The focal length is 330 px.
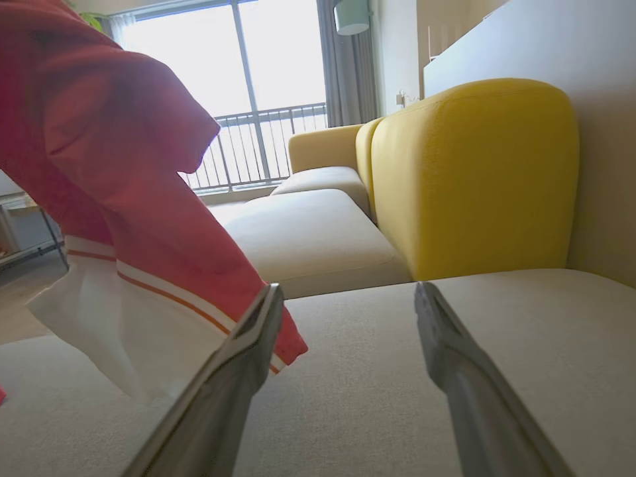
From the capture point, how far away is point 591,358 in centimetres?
29.7

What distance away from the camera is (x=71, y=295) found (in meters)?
0.245

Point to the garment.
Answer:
(118, 198)

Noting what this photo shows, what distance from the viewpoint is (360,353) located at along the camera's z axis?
35.4 centimetres

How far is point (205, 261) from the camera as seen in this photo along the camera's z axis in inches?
8.61

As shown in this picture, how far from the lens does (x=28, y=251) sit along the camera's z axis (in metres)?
2.156

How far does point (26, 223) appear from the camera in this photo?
2177mm

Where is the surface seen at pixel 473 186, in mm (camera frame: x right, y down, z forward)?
(284, -95, 580)

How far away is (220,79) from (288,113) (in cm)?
73.7

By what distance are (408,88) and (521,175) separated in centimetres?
150.9

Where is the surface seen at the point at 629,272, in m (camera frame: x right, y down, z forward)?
(0.484, 0.053, 0.465)

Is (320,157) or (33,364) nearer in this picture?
(33,364)

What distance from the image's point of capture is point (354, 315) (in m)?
0.431

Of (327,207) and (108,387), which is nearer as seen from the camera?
(108,387)

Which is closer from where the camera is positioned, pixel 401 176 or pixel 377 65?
pixel 401 176

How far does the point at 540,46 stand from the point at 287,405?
31.72 inches

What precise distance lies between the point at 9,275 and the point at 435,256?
2736mm

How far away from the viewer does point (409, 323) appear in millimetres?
396
